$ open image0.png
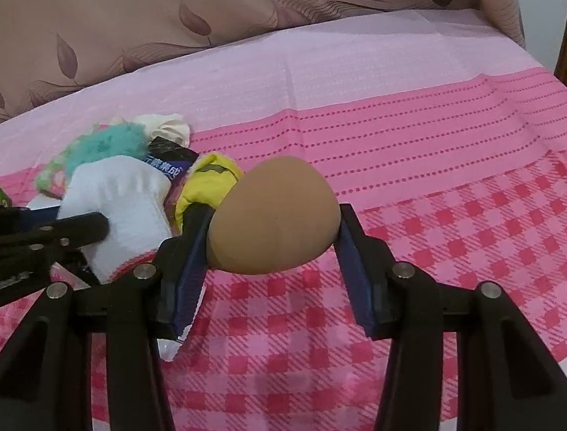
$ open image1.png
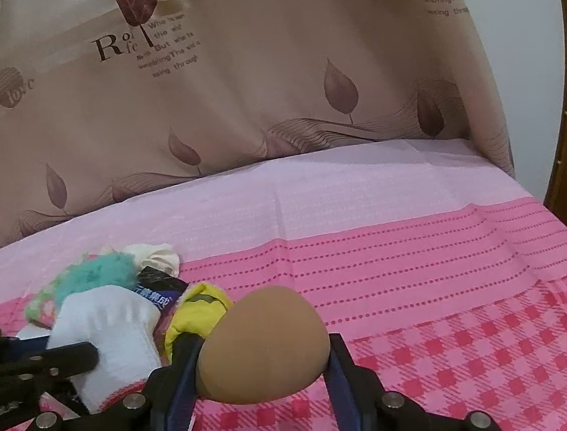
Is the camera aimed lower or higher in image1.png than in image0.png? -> higher
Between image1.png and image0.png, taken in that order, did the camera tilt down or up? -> down
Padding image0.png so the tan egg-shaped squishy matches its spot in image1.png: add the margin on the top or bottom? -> top
